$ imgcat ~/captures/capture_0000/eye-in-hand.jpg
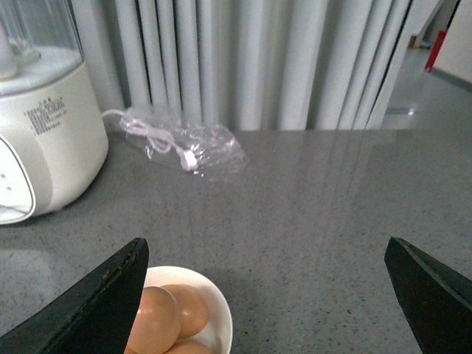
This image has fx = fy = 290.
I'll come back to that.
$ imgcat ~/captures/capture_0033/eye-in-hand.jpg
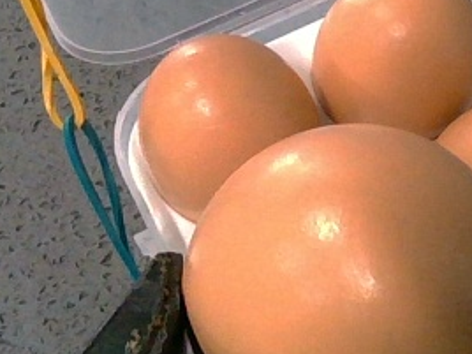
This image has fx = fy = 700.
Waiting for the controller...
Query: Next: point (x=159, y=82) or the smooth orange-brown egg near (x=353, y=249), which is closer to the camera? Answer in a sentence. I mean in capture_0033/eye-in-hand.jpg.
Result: Between point (x=159, y=82) and the smooth orange-brown egg near (x=353, y=249), the one closer to the camera is the smooth orange-brown egg near (x=353, y=249).
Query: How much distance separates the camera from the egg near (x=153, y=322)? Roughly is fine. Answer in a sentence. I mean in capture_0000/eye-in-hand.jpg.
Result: The distance between the lens and the egg near (x=153, y=322) is 0.20 metres.
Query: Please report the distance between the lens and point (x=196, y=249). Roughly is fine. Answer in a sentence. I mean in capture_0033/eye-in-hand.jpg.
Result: The camera is separated from point (x=196, y=249) by 0.09 metres.
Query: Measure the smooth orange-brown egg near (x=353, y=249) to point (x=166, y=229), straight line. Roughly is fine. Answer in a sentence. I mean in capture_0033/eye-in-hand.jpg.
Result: The distance separating the smooth orange-brown egg near (x=353, y=249) and point (x=166, y=229) is roughly 0.08 metres.
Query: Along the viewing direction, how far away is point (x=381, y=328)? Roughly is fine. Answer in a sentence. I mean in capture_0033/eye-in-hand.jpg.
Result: The depth of point (x=381, y=328) is 0.08 metres.
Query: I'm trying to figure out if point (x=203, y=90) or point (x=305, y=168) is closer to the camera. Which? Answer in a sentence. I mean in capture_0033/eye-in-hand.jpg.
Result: In the depth comparison of point (x=203, y=90) and point (x=305, y=168), the closer one is point (x=305, y=168).
